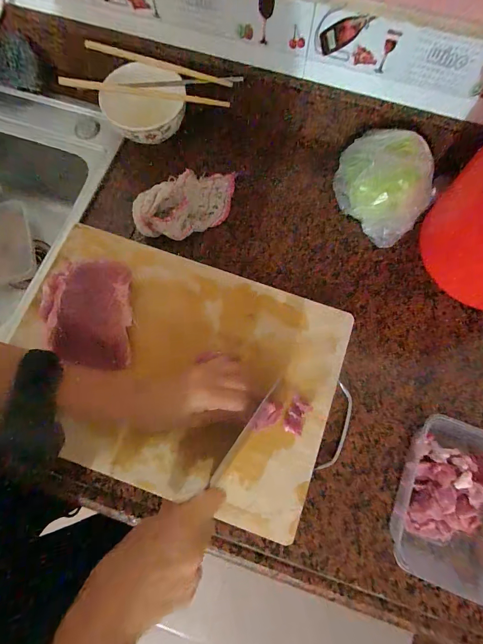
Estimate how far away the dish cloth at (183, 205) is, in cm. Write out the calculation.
Edges: (134, 224), (235, 183)
Real size ≈ 15.1 cm
Size in the image = sqrt((235 - 134)^2 + (224 - 183)^2) = 109 px
Focal length ≈ 330 px
Depth = focal length * real size / size in the image = 330 * 15.1 / 109 = 45.7 cm
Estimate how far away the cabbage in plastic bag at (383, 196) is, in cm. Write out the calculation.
Edges: (383, 128), (383, 248)
Real size ≈ 15.9 cm
Size in the image = 248 - 128 = 120 px
Depth = focal length * real size / size in the image = 330 * 15.9 / 120 = 43.7 cm
